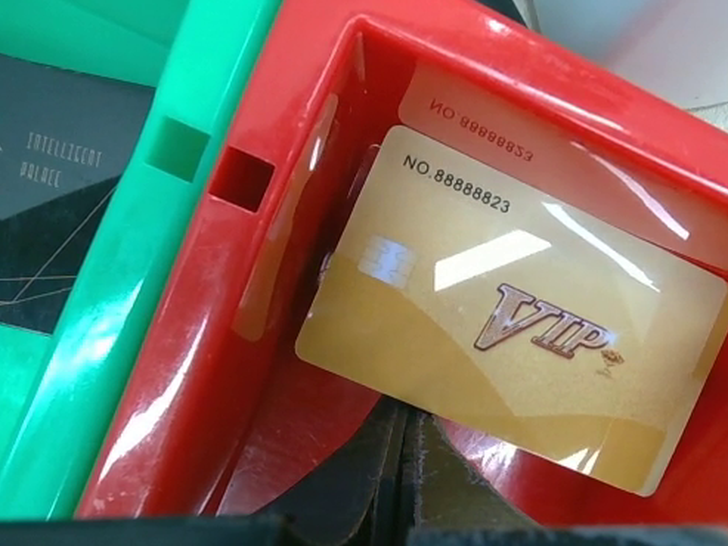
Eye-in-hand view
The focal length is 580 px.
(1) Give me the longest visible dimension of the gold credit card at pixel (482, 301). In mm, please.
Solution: Approximately 86 millimetres.
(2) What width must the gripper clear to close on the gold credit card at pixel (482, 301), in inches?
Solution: It measures about 2.0 inches.
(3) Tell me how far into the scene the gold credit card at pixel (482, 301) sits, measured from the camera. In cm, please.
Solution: 12.1 centimetres or so.
